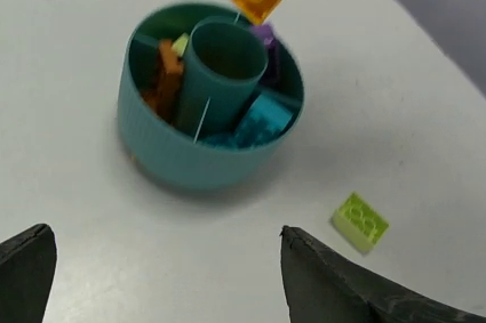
### With x increasing rightward in the image, would sorting the list [the central cup, the lime green brick seen at <357, 220>] by ascending x leave it unchanged?
yes

### To crop away whatever lies beyond the central cup, on the side opposite the lime green brick seen at <357, 220>, which edge of the image would you trim, right or left?
left

### With pixel rows counted downward from the top edge, which has the smaller row number, the lime green brick seen at <357, 220> or the central cup?
the central cup

